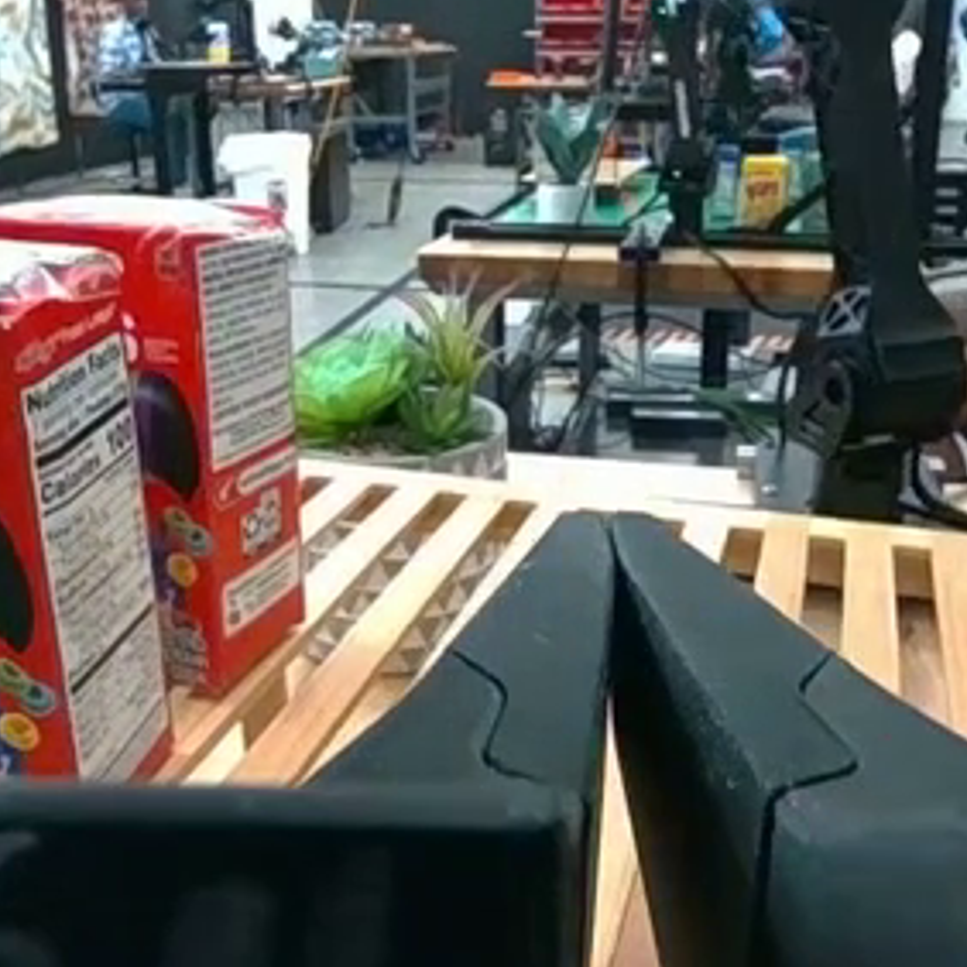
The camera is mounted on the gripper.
**Give me the longest visible dimension of the nutrition label @ <238, 262>.**
Maybe 5.4 centimetres.

**Which object, the nutrition label @ <238, 262> or the yellow box @ <762, 186>, has more distance to the camera?**
The yellow box lies farther out.

